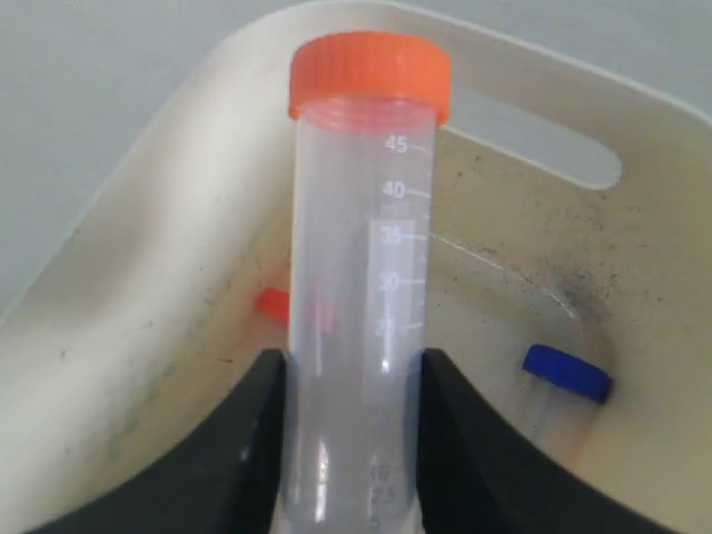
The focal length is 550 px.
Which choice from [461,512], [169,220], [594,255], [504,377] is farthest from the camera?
[504,377]

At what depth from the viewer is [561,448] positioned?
9.82 inches

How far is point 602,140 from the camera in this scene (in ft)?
0.555

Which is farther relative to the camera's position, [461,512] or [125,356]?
[125,356]

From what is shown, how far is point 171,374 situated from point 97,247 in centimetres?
8.9

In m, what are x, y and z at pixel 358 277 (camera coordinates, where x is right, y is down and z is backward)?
(0.001, 0.006, -0.097)

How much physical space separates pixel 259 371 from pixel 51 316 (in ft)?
0.368

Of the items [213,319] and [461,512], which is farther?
[213,319]

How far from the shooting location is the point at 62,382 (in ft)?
0.631

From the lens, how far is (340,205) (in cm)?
9.9

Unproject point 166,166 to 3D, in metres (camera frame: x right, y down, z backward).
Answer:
(-0.063, -0.026, -0.183)

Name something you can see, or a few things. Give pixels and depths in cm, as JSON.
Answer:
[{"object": "held orange-capped tube", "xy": [362, 279], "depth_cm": 9.7}]

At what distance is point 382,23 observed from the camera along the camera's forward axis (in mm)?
173

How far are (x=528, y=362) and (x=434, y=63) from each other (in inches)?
7.34

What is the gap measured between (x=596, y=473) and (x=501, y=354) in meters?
0.064

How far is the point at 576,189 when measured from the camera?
19.6 cm

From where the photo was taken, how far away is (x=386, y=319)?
0.321 feet

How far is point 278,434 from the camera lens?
0.313 feet
